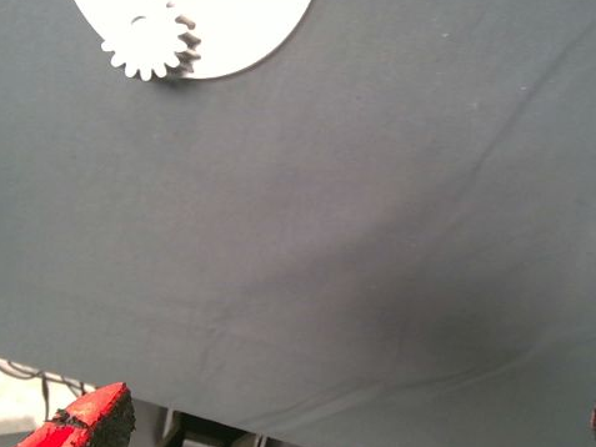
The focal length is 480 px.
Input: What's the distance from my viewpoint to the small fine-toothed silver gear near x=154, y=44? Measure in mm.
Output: 253mm.
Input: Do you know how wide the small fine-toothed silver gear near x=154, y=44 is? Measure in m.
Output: 0.044m.
